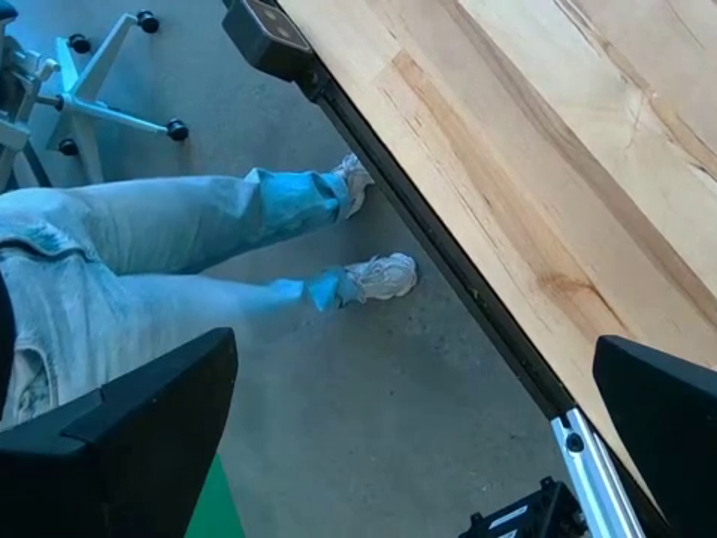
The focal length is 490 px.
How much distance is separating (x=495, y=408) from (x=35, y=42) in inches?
90.09

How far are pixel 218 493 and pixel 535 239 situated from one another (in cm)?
162.9

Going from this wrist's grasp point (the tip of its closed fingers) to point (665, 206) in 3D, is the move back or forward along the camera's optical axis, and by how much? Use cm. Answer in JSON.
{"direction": "forward", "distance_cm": 14.8}

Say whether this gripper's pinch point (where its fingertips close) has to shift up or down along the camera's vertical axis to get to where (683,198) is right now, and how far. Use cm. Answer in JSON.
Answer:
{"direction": "up", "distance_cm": 5.7}

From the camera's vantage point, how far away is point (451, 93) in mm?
314

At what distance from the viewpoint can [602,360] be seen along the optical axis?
4.07 inches

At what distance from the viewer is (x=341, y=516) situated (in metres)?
1.425

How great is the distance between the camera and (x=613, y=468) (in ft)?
0.905

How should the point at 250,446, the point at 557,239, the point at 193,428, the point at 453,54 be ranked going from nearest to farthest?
the point at 193,428
the point at 557,239
the point at 453,54
the point at 250,446

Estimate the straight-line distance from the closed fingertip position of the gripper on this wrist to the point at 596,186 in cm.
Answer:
21.6

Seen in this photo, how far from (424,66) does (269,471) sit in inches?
59.03

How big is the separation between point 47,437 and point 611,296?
11.14 inches

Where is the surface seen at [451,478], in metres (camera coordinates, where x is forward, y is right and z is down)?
(1.224, 0.239, 0.535)

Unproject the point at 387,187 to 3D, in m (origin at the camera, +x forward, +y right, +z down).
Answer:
(0.345, 0.021, -0.058)

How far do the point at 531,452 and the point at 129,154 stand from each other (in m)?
1.673

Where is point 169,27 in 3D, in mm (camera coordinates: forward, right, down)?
(1665, -638, -817)

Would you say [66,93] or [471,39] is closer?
[471,39]

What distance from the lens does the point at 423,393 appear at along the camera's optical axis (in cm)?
124.9

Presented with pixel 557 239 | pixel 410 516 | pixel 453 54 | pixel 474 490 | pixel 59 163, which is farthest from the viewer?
pixel 59 163

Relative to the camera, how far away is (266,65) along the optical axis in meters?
0.332

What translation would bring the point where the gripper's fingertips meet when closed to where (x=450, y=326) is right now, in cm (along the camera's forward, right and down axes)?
(108.9, 21.3, 12.4)

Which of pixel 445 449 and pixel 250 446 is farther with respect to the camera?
pixel 250 446

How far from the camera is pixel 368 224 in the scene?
1295 millimetres

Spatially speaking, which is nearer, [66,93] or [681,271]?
[681,271]

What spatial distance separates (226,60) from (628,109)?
1.508 meters

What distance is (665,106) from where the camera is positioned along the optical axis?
253 millimetres

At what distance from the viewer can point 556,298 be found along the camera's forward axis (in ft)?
0.956
